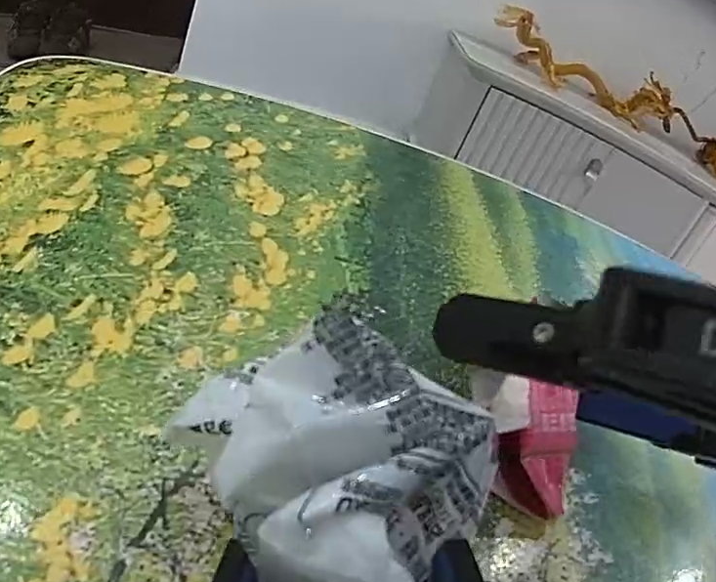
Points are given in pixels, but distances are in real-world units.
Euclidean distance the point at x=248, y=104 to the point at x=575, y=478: 27.6 cm.
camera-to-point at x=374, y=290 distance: 23.7 cm.
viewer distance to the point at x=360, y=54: 135.6 cm.
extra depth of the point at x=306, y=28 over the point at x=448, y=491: 121.4 cm.
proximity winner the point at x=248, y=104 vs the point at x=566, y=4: The point at x=248, y=104.
